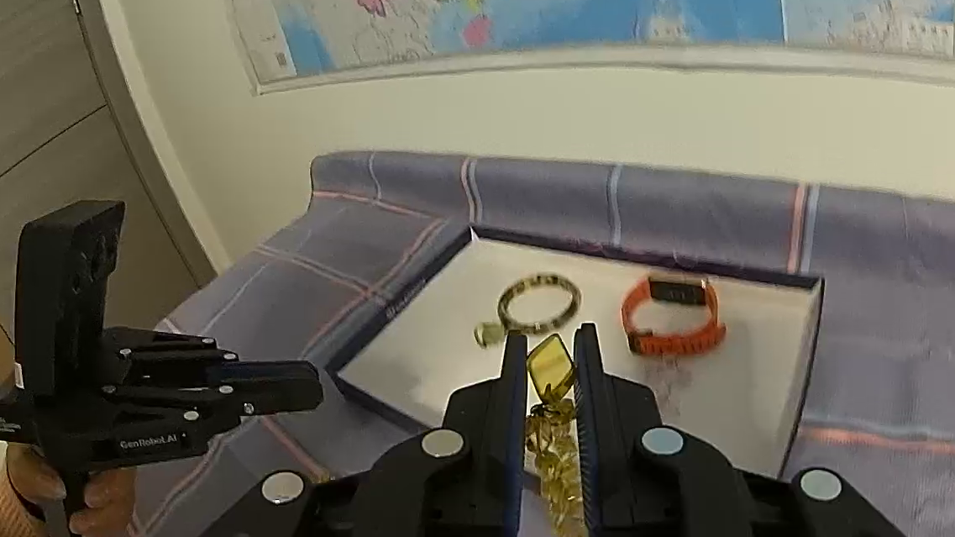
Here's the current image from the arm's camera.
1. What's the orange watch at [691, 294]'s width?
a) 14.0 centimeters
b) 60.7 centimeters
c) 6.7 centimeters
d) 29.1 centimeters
c) 6.7 centimeters
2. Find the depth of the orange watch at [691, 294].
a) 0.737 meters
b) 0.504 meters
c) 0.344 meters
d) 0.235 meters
c) 0.344 meters
